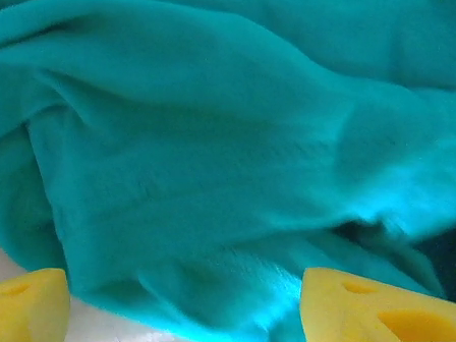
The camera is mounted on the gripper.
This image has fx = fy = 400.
### Horizontal and vertical move so the jaws point at the teal cloth located at (x=240, y=91)?
0.6 inches to the right and 1.5 inches up, then it's aligned.

### how much further does the gripper need to advance to be level with the teal cloth located at (x=240, y=91)
1.1 inches forward.

